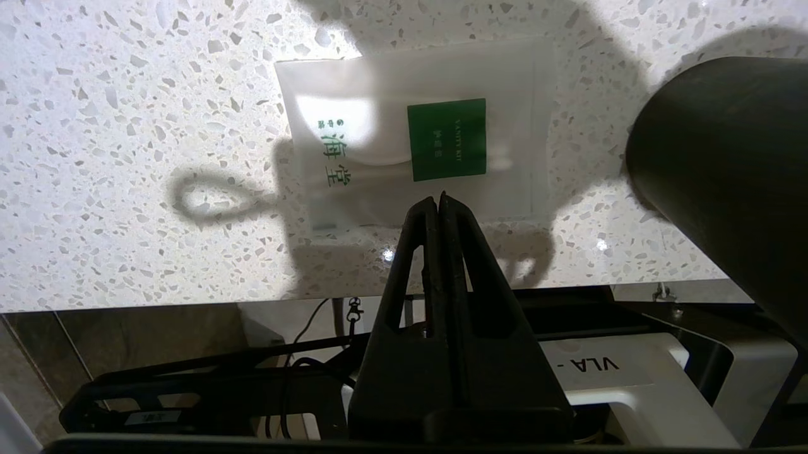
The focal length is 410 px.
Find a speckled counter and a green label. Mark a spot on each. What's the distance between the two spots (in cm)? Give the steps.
Speckled counter: pixel (95, 126), depth ≈ 15.4 cm
Green label: pixel (416, 133), depth ≈ 15.3 cm
Gap in the image plane ≈ 12.1 cm
Depth gap = 15.4 − 15.3 = 0.1 cm
Distance = √(gap in the image plane² + depth gap²) = √(12.1² + 0.1²) = 12.1 cm
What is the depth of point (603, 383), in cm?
29.8
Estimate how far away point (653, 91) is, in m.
0.155
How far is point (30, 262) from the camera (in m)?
0.180
